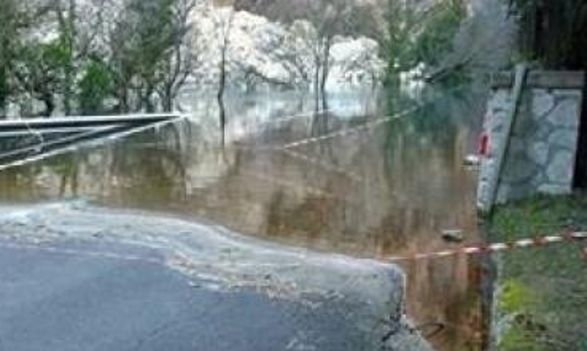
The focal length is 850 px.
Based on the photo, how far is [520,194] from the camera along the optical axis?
11742mm

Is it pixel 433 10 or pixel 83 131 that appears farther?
pixel 433 10

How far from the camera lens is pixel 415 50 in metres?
63.2

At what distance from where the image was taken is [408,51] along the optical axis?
212 feet

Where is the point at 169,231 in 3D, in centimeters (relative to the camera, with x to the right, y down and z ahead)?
(-134, 60, 906)

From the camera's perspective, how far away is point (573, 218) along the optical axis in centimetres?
963

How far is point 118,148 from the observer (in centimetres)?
1994

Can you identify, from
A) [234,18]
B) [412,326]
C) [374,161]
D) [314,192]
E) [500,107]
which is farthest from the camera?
[234,18]

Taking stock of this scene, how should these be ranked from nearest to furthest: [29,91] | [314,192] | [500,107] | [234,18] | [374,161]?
[500,107] → [314,192] → [374,161] → [29,91] → [234,18]

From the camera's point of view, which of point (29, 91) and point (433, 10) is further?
point (433, 10)

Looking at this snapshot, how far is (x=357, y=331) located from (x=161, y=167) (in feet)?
36.8

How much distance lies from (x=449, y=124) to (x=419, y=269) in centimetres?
2517

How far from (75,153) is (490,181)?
9.81m

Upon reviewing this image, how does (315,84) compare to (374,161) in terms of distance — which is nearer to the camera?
(374,161)

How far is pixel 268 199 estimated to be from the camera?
13.1 meters

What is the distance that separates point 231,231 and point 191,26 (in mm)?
27357

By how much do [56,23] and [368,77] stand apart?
45.3 meters

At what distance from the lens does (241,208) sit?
1198 cm

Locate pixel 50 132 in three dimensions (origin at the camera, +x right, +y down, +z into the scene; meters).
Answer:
(-5.70, -1.01, 19.57)

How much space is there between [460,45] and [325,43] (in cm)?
932

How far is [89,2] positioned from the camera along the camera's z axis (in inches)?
1333

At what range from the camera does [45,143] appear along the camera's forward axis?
19.3m

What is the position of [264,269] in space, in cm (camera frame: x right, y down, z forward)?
(-25, 83, 744)
